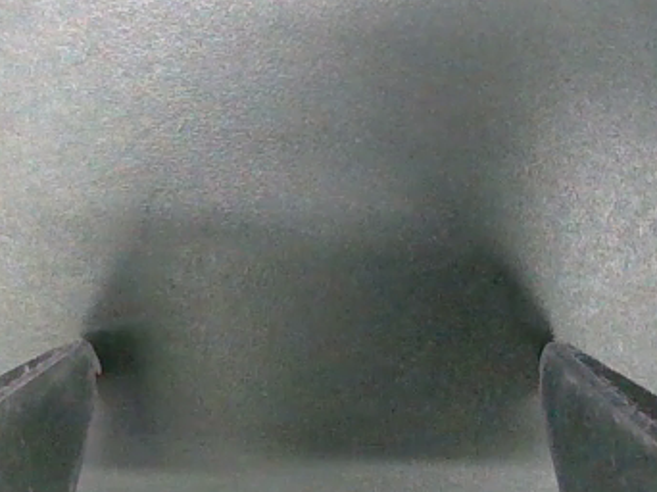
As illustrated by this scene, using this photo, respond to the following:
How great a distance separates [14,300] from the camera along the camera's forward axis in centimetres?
15.1

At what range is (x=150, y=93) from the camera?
137 millimetres

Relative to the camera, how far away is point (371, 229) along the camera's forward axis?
0.471 ft

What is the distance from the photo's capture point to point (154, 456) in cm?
16.1

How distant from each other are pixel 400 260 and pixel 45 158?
0.069 m

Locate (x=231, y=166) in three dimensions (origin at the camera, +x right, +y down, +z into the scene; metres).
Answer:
(-0.018, -0.015, 0.141)

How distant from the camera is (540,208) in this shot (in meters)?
0.141

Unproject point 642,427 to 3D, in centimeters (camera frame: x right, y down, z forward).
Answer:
(4.2, 2.4, 9.8)

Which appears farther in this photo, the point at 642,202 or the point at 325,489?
the point at 325,489

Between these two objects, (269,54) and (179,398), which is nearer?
(269,54)

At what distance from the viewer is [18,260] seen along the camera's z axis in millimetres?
148

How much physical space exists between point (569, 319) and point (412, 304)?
0.104 feet

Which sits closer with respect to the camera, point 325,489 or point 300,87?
point 300,87

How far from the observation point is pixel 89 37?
13.4 centimetres

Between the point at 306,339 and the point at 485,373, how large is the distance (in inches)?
1.46

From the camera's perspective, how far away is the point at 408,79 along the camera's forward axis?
0.442ft

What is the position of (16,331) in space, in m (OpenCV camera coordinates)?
(-0.063, 0.017, 0.152)

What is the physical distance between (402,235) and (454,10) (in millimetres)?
42

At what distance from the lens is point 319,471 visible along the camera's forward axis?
16.1 centimetres

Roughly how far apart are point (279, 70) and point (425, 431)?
79mm

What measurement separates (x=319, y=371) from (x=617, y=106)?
3.01 inches
